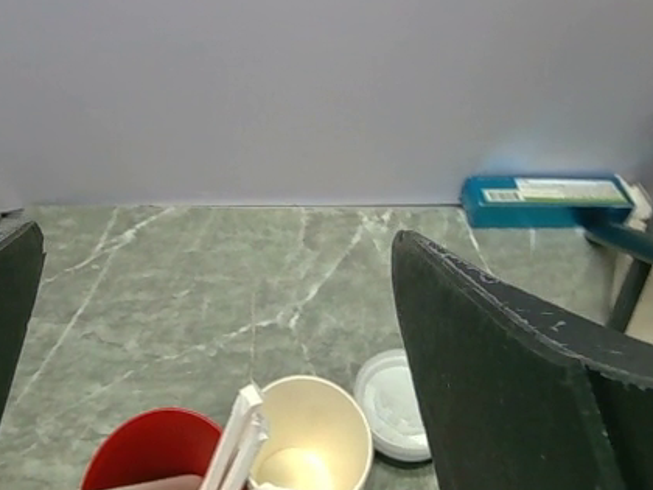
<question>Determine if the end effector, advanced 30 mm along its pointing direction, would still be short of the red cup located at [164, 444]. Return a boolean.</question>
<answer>True</answer>
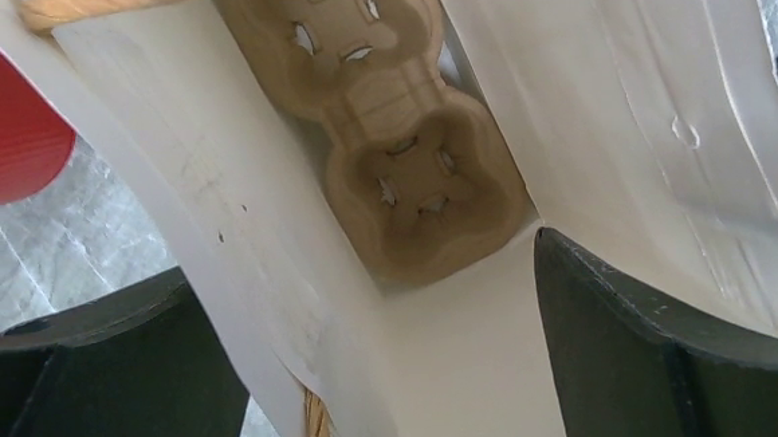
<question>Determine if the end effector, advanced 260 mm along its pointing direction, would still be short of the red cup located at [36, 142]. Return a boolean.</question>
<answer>False</answer>
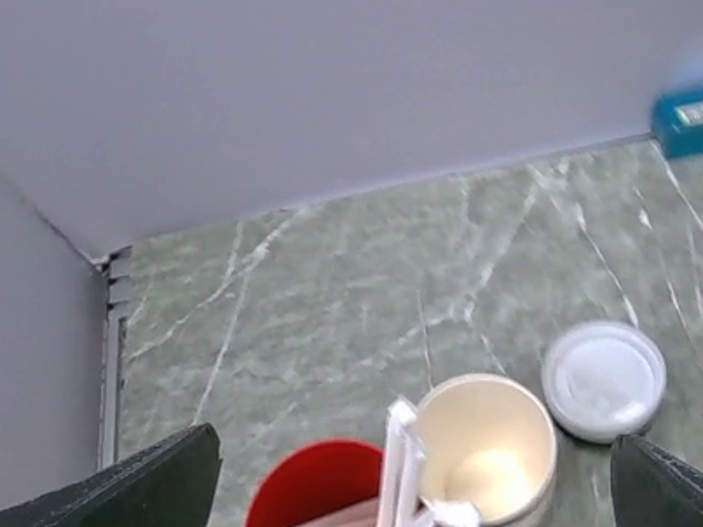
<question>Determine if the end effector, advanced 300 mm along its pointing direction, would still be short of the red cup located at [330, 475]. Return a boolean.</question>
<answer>False</answer>
